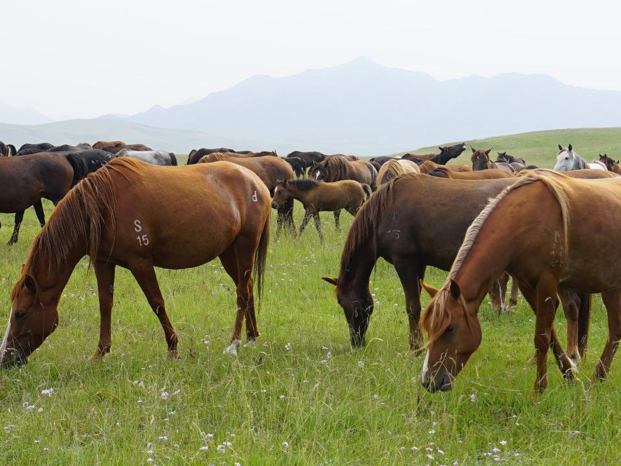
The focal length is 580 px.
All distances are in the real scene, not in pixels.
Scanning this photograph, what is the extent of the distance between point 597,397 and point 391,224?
2.48m

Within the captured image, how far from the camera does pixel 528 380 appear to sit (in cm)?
501

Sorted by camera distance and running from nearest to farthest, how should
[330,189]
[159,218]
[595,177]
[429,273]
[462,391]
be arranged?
1. [462,391]
2. [159,218]
3. [595,177]
4. [429,273]
5. [330,189]

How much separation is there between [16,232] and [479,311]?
9.28 m

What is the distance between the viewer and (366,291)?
620 centimetres

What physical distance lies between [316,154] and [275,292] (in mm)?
25470

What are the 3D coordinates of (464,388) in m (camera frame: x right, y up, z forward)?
(1.28, -1.29, 4.76)

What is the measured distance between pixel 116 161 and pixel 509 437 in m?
4.29

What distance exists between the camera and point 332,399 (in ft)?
14.4

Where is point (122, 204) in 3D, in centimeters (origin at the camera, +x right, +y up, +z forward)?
(-174, 27, 549)

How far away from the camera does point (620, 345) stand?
20.5 ft

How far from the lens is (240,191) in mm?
6466

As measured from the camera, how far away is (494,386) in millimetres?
4807

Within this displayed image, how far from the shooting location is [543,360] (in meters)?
4.58

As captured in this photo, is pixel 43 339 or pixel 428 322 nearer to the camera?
pixel 428 322

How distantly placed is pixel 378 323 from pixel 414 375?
208 cm

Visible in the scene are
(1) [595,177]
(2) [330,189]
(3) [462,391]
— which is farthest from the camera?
(2) [330,189]

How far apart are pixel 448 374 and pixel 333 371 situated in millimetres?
1312

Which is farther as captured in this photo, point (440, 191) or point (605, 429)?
point (440, 191)

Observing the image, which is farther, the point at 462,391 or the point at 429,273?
the point at 429,273

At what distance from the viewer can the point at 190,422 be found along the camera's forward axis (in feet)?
13.5

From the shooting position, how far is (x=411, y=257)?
597 cm

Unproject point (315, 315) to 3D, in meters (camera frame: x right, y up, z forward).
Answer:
(0.07, -1.04, 7.40)
